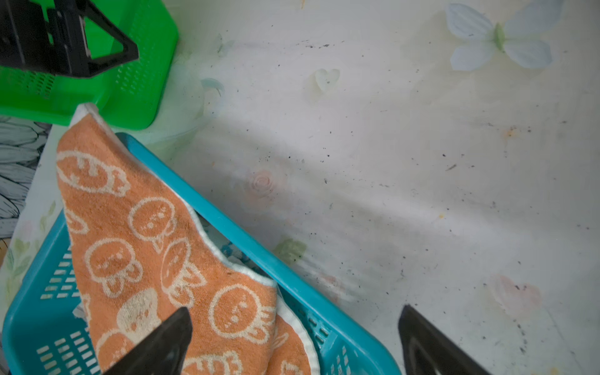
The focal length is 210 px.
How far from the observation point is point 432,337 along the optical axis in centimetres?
7.2

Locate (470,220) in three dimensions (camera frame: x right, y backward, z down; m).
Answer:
(0.177, -0.211, 0.020)

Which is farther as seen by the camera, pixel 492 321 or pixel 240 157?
pixel 240 157

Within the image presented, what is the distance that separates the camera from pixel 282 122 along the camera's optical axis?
291 mm

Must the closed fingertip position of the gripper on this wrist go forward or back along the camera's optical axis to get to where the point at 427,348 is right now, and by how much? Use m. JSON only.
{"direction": "back", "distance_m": 0.022}

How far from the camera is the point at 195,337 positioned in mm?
189

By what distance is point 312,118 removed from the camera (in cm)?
27.9

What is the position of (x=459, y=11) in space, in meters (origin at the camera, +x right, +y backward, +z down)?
(0.191, -0.245, -0.203)

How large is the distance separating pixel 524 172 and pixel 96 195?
0.425m

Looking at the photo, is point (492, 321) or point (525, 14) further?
point (525, 14)

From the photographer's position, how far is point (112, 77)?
0.270 m

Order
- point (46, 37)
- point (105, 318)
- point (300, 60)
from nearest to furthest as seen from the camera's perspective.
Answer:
point (46, 37)
point (105, 318)
point (300, 60)

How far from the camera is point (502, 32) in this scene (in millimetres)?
229

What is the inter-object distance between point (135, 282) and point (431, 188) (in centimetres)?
32.8

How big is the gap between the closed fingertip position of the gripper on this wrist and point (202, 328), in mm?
140

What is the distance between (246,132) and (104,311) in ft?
0.818

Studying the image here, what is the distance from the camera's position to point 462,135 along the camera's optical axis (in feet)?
0.736

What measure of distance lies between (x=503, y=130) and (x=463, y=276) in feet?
0.473

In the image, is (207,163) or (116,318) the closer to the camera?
(116,318)

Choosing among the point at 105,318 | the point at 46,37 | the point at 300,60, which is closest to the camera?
the point at 46,37

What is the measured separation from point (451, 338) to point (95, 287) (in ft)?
1.191

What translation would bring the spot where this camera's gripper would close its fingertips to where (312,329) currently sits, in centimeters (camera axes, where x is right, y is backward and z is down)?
(2.2, -14.5, 8.9)

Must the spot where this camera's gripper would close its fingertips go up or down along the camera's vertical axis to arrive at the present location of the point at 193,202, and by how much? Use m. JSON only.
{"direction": "up", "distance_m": 0.047}

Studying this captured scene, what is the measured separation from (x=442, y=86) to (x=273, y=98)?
20.9 centimetres

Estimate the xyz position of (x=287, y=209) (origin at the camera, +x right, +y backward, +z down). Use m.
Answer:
(-0.009, -0.269, 0.014)

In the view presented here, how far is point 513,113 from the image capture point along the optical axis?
0.214 metres

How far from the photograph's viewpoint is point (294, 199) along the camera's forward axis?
0.269 m
